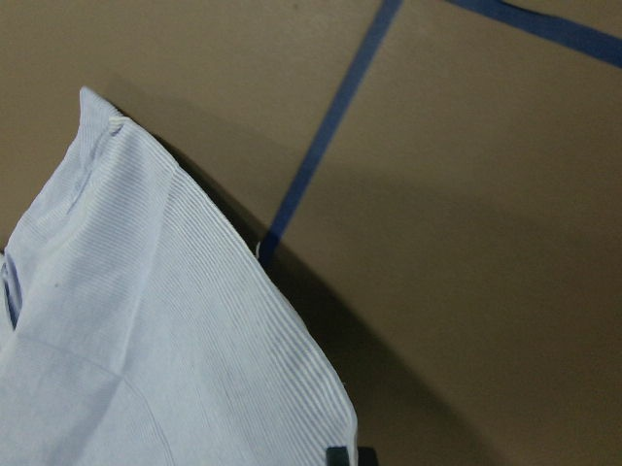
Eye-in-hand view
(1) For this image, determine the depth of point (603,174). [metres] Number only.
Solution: 0.181
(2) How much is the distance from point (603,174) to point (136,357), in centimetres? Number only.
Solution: 29.0
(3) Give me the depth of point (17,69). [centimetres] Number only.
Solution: 37.7
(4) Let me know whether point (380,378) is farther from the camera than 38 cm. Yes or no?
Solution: No
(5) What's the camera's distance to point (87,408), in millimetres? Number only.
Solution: 332
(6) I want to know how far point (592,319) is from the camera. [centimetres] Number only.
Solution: 18.5
